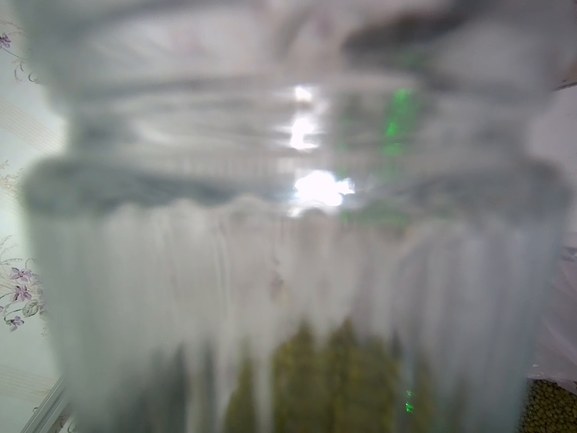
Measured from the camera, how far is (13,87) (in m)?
0.43

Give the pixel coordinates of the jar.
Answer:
[291,224]

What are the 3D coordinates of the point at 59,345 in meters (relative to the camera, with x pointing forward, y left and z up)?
(0.328, 0.299, -0.158)

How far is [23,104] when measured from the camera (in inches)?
17.31

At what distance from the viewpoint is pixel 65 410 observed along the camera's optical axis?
449 mm

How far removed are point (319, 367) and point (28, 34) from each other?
0.55 metres

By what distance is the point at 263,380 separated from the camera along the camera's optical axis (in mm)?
174

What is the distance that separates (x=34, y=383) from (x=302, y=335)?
0.56 meters

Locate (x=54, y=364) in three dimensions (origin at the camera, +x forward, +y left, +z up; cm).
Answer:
(45.8, 42.5, -25.3)

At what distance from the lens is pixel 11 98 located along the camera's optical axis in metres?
0.43

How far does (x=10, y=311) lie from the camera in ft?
1.42

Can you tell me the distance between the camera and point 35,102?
0.45 m

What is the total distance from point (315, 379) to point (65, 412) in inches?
24.49

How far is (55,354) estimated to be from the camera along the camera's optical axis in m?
0.46
